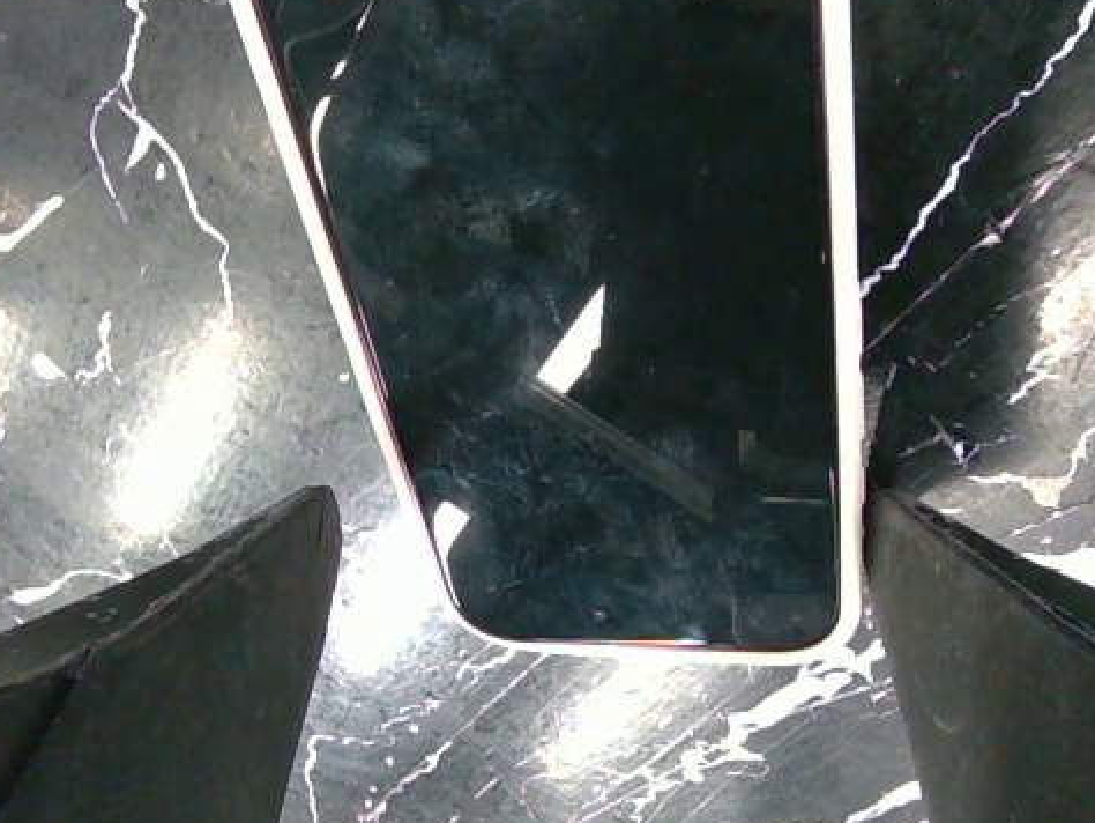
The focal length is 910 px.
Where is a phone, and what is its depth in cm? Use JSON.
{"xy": [567, 142], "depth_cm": 11.5}
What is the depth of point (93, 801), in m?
0.077
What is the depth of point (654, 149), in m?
0.113
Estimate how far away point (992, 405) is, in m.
0.136
